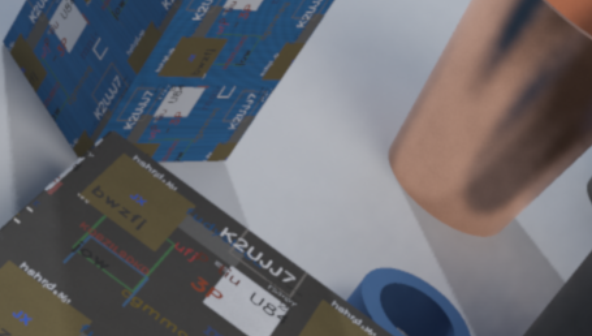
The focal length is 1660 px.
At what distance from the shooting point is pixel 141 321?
50.0cm

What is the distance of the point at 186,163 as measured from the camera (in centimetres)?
62.7

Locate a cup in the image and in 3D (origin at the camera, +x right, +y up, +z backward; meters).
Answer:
[528, 82], at (0.092, 0.034, -0.649)

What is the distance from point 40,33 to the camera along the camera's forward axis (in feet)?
1.983

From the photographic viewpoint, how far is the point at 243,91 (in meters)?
0.612

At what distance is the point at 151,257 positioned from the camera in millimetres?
527
